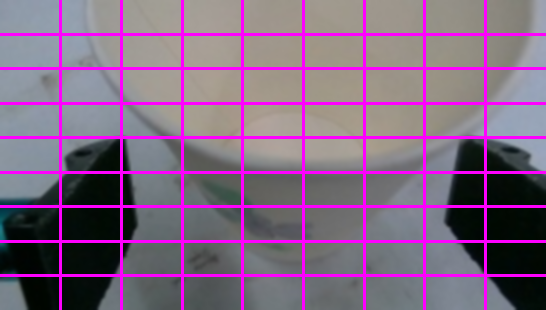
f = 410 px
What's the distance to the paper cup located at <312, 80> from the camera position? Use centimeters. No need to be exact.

13 cm

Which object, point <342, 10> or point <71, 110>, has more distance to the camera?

Point <71, 110>

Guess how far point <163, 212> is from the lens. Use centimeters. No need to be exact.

13 cm

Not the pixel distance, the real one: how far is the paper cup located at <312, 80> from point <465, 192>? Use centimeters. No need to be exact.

6 cm

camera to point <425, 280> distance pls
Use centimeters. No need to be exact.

12 cm

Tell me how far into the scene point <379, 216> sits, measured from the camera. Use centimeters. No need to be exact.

13 cm

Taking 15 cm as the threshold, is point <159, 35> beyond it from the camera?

Nope

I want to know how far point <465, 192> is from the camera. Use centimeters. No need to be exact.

10 cm

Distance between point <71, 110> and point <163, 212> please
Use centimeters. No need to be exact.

6 cm

